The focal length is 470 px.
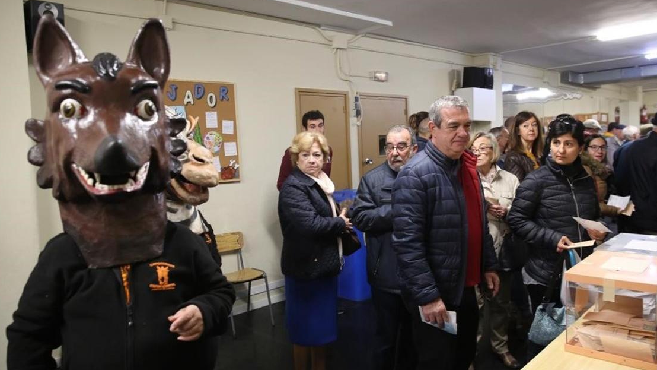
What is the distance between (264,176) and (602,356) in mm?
3270

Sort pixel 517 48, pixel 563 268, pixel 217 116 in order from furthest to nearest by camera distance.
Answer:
pixel 517 48 → pixel 217 116 → pixel 563 268

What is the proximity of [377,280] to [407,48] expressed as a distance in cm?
416

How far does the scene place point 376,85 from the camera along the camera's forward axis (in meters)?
5.40

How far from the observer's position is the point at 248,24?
13.7ft

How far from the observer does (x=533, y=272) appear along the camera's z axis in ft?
7.89

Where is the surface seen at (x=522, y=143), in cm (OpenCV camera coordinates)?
(131, -28, 317)

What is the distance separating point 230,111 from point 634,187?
321cm

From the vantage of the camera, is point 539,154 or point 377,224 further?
point 539,154

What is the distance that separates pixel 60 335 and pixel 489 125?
21.7 feet

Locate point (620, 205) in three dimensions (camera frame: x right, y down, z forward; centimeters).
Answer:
(172, 12, 276)

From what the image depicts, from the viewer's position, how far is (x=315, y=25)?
185 inches

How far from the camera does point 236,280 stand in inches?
143

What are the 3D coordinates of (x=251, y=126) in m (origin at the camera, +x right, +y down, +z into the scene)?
(-0.69, -0.52, 4.23)

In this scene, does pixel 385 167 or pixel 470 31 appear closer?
pixel 385 167

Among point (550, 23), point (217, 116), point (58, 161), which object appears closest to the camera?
point (58, 161)

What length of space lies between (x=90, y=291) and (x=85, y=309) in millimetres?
41

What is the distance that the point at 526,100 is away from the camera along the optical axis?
28.4ft

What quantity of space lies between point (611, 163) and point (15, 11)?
224 inches

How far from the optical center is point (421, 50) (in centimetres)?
603

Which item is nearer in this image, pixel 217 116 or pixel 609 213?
pixel 609 213

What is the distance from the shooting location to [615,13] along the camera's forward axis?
5.00m

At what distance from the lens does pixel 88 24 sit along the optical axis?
3.28 meters
